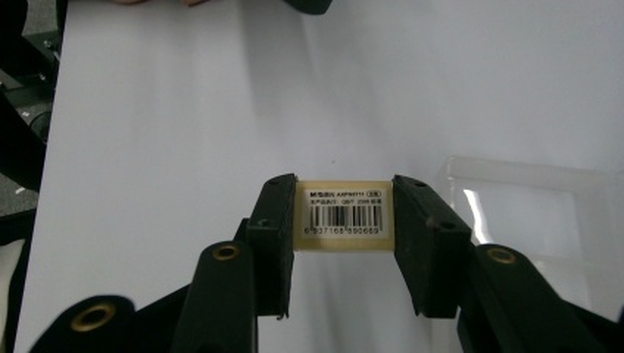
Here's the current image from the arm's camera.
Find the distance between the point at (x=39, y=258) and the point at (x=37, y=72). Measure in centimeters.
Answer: 137
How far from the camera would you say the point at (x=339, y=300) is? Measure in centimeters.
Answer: 15
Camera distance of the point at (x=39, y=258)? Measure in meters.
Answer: 0.16
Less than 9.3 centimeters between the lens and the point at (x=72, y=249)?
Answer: no
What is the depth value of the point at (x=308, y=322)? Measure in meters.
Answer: 0.14
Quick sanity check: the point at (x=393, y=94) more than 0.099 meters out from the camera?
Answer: yes
